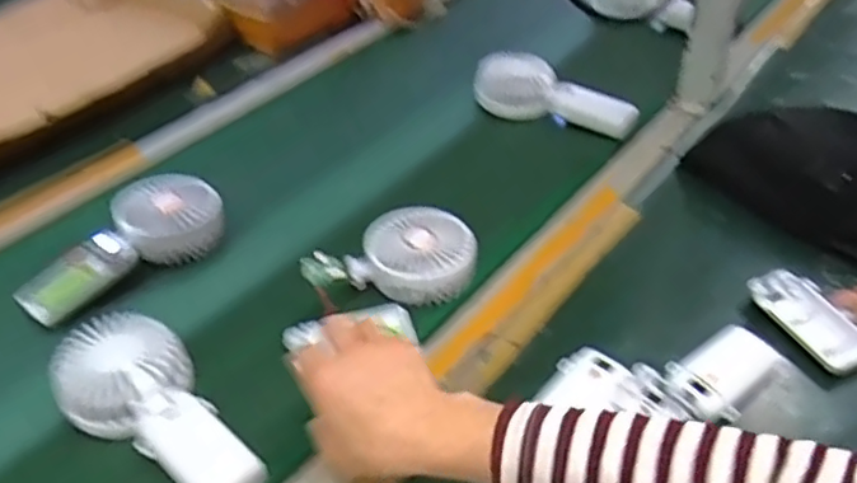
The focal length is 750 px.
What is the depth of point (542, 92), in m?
0.818
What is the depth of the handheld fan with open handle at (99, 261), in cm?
66.1
